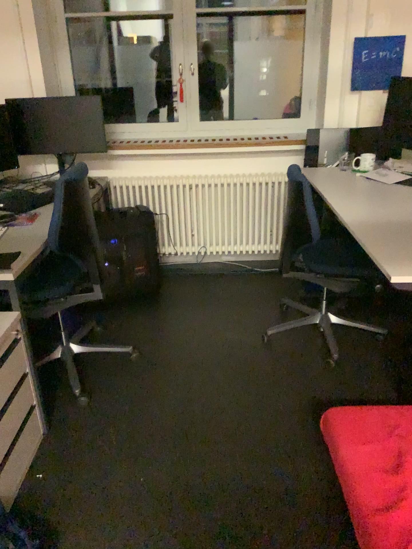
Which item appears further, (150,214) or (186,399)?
(150,214)

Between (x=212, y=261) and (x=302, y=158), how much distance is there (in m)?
1.04

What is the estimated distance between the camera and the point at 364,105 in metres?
2.84

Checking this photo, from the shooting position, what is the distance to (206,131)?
321 cm

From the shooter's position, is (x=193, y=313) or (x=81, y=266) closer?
(x=81, y=266)

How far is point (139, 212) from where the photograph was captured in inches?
116

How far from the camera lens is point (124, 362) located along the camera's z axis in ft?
7.99

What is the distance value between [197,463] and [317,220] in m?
1.45

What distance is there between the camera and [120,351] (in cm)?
245

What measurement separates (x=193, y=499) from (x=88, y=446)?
52 centimetres

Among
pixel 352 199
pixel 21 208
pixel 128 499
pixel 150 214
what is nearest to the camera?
pixel 128 499

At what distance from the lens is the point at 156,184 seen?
3.32m

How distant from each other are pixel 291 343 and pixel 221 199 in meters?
1.30

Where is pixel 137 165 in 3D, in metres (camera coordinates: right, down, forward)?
(-0.49, -0.75, 3.32)

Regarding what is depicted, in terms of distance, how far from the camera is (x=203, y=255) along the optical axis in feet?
11.5

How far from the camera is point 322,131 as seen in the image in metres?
2.88

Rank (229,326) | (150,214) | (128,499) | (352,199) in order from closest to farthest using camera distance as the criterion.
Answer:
1. (128,499)
2. (352,199)
3. (229,326)
4. (150,214)

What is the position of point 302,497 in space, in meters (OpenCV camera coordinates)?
(0.35, 0.83, 1.65)

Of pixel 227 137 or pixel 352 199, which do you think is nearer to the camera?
pixel 352 199

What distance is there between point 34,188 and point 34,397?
1115 millimetres

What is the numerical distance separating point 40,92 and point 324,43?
1859 mm

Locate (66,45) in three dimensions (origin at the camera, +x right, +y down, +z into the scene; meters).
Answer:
(-0.98, -1.58, 3.23)

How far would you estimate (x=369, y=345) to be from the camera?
2.48 meters
